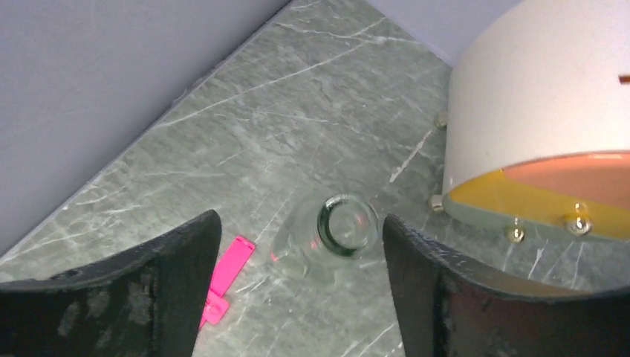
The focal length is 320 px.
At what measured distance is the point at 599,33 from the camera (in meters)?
0.243

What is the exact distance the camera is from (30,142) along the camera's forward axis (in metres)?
0.302

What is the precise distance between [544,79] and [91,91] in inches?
16.34

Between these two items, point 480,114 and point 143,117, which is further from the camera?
point 143,117

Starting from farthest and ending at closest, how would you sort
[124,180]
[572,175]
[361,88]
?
[361,88], [124,180], [572,175]

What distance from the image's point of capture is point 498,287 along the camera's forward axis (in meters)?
0.068

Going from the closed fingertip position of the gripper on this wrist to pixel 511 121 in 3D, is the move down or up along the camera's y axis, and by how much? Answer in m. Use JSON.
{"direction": "up", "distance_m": 0.066}

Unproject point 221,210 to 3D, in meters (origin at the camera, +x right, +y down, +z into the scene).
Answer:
(-0.112, 0.036, 0.388)

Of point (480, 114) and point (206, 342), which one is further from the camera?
point (206, 342)

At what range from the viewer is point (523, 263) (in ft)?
1.414

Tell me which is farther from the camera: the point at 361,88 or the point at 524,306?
the point at 361,88

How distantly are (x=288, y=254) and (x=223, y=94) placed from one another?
0.751 feet

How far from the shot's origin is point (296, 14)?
486 millimetres

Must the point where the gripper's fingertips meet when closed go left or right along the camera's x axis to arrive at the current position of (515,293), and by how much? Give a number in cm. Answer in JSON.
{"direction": "right", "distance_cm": 4.5}

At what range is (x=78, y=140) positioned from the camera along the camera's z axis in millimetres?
348

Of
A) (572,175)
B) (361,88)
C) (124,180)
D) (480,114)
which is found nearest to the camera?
(572,175)

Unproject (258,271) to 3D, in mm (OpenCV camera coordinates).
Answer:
(-66, 106, 375)

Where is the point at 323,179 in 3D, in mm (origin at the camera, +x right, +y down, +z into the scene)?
(12, -1, 419)

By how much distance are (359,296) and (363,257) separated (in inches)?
1.82

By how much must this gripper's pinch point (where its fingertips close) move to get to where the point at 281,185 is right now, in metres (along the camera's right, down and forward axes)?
(-0.035, -0.011, 0.259)

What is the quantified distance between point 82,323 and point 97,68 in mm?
330

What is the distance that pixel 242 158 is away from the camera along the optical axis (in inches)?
16.15

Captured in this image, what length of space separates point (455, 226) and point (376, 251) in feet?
0.390

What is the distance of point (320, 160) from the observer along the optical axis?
16.77 inches

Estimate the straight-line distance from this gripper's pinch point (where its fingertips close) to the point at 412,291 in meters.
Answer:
0.062

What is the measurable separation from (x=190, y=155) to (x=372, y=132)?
24.4 cm

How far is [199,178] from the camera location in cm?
39.4
